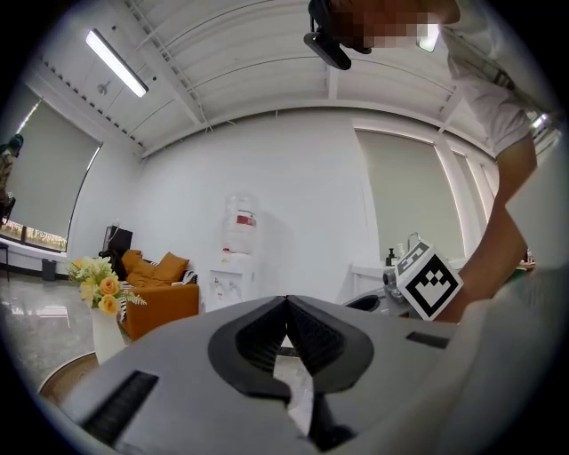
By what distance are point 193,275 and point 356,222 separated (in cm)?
161.4

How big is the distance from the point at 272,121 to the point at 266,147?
1.797 feet

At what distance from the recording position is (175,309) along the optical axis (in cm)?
82.5

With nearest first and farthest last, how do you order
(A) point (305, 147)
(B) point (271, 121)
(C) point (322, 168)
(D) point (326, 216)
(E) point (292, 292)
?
(E) point (292, 292) → (D) point (326, 216) → (C) point (322, 168) → (A) point (305, 147) → (B) point (271, 121)

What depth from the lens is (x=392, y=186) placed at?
1231 mm

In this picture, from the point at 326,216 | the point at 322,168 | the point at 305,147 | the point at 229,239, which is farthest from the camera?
the point at 305,147

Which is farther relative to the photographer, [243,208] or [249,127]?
[249,127]

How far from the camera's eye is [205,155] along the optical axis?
1611 millimetres

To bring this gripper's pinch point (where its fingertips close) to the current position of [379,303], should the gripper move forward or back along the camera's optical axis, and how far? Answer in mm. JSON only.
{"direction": "forward", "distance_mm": 45}

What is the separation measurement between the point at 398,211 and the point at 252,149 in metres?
1.794

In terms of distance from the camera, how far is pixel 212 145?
1.648 m

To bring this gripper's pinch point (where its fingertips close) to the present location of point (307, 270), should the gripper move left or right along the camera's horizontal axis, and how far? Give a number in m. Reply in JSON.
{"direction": "right", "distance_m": 0.167}

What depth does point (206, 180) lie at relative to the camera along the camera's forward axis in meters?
1.465

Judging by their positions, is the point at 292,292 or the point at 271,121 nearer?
the point at 292,292

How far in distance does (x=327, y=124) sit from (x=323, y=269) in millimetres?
1689

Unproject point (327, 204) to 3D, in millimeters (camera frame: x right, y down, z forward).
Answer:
(373, -196, 1143)

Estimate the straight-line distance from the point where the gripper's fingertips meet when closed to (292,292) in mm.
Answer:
1016

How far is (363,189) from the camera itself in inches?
44.37

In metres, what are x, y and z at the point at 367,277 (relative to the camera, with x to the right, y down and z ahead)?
(0.543, 0.335, 0.773)

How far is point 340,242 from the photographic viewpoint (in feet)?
3.434

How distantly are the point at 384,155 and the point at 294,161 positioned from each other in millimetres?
1173

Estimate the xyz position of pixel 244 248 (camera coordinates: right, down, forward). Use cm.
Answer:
(-29.6, 15.7, 95.7)

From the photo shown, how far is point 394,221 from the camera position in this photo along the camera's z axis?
1139mm

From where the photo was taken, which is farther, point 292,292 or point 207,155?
point 207,155

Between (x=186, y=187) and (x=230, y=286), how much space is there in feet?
4.947

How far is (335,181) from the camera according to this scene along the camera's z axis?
3.894 feet

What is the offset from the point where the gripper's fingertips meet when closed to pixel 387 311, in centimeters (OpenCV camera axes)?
(12.1, 5.4, 1.9)
